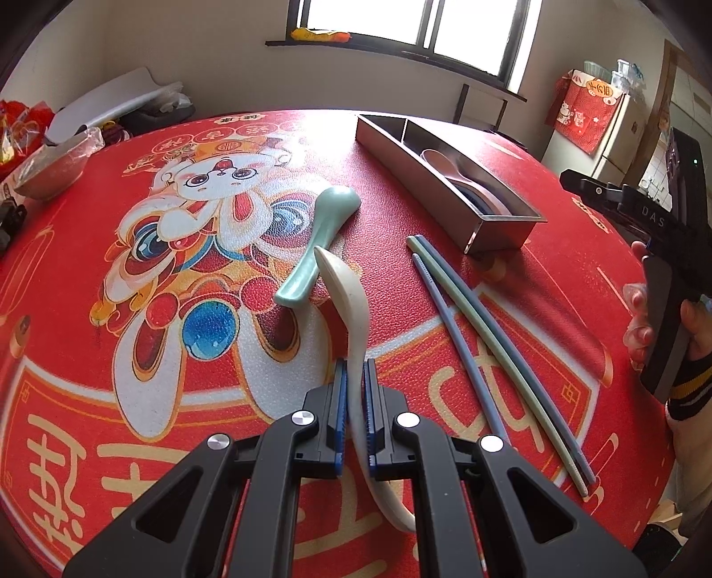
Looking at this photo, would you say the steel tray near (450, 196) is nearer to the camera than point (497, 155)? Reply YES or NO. YES.
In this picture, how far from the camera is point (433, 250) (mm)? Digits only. 194
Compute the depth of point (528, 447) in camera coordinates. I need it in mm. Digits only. 112
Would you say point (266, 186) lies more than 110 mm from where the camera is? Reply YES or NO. YES.
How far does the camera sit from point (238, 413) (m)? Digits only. 0.111
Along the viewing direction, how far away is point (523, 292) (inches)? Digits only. 7.6
